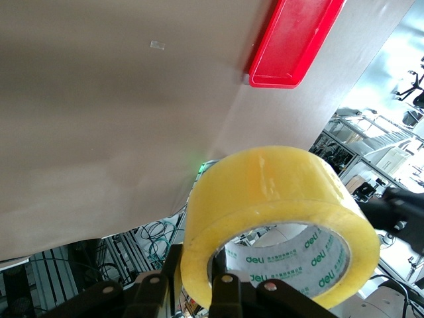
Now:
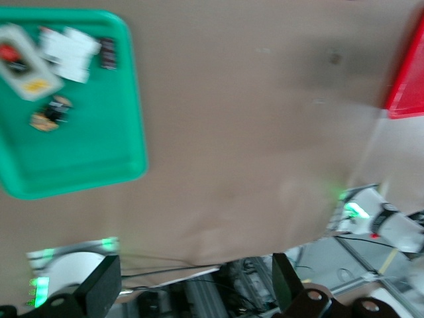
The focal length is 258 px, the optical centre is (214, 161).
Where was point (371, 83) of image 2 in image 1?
[231, 36]
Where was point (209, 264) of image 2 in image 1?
[11, 256]
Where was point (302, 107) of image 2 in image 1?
[132, 49]
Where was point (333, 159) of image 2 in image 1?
[186, 126]
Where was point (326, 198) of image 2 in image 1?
[182, 170]
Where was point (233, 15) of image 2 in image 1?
out of view
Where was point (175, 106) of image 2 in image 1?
out of view
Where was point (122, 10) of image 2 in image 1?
out of view
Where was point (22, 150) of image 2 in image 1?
out of view
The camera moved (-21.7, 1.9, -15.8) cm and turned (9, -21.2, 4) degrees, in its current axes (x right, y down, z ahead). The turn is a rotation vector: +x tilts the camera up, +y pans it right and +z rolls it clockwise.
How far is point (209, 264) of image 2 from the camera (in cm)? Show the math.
In image 1: (11, 256)
Lens distortion: small
Corrected for the turn = (11, 256) rotated by (-9, 21.2, -4) degrees = (134, 292)
Parallax in x = 134 - 209 = -75 px
Pixels from centre = 134 - 214 = -80 px
Depth = (focal length · move right - pixels from centre · move ahead) / parallax = (258 · (-21.7) - (-80) · (-15.8)) / (-75) = (-5598.6 - 1264) / (-75) = -6862.6 / (-75) = 91.5 cm
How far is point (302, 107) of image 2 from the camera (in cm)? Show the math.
In image 1: (132, 49)
Lens distortion: small
Corrected for the turn = (132, 49) rotated by (-9, 21.2, -4) degrees = (226, 101)
Parallax in x = 226 - 302 = -76 px
Pixels from centre = 226 - 214 = 12 px
Depth = (focal length · move right - pixels from centre · move ahead) / parallax = (258 · (-21.7) - 12 · (-15.8)) / (-76) = (-5598.6 - (-189.6)) / (-76) = -5409 / (-76) = 71.2 cm
